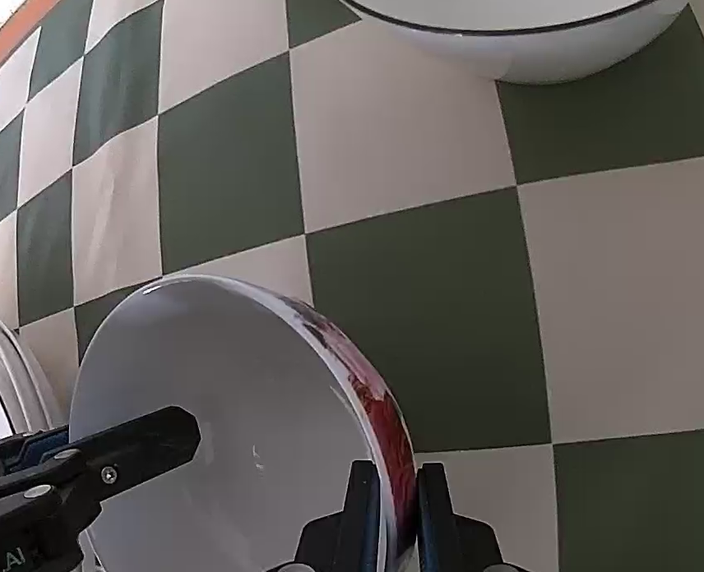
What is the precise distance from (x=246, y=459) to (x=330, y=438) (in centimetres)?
3.0

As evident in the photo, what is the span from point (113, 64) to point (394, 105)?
0.621 feet

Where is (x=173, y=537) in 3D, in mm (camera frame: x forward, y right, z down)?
(147, -61, 81)

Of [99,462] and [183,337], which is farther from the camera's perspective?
[183,337]

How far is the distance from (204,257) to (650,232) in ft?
0.564

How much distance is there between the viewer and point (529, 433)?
0.150 meters

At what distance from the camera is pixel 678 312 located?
0.433 feet

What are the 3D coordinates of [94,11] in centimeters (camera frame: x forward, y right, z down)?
(27.9, -17.8, -19.1)

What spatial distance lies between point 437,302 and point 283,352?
0.053 m

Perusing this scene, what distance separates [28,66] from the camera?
12.58 inches

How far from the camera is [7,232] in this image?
0.306m

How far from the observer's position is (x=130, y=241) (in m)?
0.236

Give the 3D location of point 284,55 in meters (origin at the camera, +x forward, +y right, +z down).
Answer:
(0.201, -0.030, -0.099)

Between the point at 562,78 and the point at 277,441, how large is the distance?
0.145 meters

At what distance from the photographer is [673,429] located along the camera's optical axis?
0.130 m

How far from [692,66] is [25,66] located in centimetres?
43.7

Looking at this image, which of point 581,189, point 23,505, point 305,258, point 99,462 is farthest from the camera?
point 305,258

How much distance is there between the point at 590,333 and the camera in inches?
5.68

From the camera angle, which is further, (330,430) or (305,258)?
(305,258)

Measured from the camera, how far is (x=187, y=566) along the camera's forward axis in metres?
0.144

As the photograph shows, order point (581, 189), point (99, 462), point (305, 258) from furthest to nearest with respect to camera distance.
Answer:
point (305, 258)
point (581, 189)
point (99, 462)

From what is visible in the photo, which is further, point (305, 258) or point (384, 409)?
point (305, 258)

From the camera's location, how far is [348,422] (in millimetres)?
147
